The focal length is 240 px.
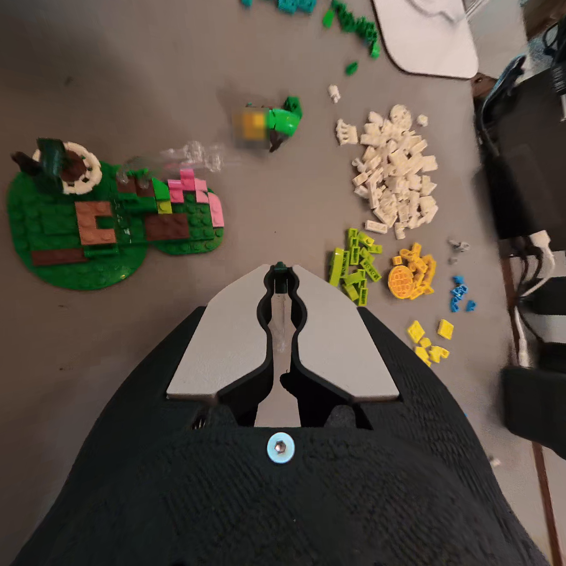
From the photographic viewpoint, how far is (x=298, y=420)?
0.602 ft

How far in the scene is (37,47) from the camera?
0.465 feet

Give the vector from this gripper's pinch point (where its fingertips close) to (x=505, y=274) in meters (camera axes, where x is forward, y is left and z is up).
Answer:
(0.161, -0.287, 0.003)

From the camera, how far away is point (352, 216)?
22.1 cm

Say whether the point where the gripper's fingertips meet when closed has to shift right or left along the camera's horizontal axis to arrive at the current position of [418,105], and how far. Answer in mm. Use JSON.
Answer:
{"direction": "right", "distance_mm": 155}

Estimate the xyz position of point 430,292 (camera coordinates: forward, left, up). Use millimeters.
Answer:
(242, -150, -9)

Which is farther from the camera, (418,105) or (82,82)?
(418,105)

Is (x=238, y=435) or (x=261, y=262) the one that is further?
(x=261, y=262)

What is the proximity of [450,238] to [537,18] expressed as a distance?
2816 millimetres

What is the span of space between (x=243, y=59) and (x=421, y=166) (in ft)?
0.648

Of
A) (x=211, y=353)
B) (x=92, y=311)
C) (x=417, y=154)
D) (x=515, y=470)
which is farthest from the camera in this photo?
(x=515, y=470)

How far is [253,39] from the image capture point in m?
0.197

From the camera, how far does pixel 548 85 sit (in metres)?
0.331

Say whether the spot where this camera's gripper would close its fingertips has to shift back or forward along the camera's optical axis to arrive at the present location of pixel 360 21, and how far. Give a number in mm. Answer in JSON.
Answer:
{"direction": "forward", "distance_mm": 93}

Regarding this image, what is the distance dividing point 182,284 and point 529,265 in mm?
441

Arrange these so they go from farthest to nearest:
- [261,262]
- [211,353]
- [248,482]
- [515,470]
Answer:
[515,470], [261,262], [211,353], [248,482]

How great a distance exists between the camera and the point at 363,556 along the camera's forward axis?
0.037 metres

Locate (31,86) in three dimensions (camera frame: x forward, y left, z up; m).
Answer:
(0.139, 0.147, 0.115)

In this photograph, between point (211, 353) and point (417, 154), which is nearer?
point (211, 353)

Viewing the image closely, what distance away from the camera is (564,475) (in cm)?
31.5

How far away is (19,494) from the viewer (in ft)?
0.400

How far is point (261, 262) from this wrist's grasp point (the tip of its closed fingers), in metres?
0.043

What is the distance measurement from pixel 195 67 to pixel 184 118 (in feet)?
0.139

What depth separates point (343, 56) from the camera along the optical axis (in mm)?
234

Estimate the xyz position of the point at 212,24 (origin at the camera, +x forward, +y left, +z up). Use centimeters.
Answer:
(18.5, 5.5, 20.1)

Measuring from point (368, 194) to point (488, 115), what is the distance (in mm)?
311

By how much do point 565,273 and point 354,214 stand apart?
400 millimetres
